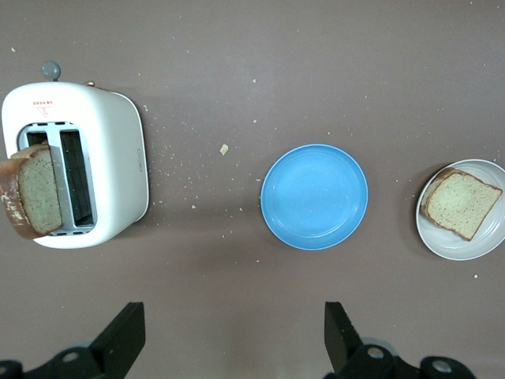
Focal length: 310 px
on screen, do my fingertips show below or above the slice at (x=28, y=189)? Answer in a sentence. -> In the image, the fingertips are below the slice at (x=28, y=189).
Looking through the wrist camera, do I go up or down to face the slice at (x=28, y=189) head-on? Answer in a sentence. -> Camera frame says up.
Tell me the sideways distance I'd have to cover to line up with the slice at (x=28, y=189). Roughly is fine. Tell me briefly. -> Looks like 25 centimeters left.
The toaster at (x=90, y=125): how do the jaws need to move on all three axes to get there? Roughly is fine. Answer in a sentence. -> Move the gripper 20 centimeters left, 13 centimeters up and 24 centimeters forward.
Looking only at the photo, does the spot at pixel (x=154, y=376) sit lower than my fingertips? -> Yes.
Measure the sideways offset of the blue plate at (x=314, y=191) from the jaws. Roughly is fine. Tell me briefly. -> Around 12 centimeters right.
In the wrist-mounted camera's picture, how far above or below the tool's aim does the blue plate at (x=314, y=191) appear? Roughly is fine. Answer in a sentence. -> The blue plate at (x=314, y=191) is 3 centimeters up.
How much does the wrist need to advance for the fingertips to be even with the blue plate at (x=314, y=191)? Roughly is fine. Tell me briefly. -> Approximately 42 centimeters.
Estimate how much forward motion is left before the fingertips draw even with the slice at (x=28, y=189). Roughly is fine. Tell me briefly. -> 19 centimeters more.
